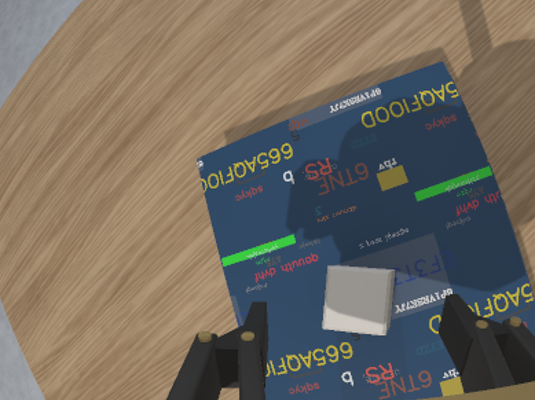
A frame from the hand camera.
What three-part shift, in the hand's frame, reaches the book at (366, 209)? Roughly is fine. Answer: Right 1 cm, up 2 cm and forward 7 cm.
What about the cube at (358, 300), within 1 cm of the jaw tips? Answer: No.
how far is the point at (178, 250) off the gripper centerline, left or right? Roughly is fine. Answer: Left 11 cm.
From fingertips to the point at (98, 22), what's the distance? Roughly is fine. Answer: 39 cm.
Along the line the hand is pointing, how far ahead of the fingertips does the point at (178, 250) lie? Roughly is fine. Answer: 13 cm.
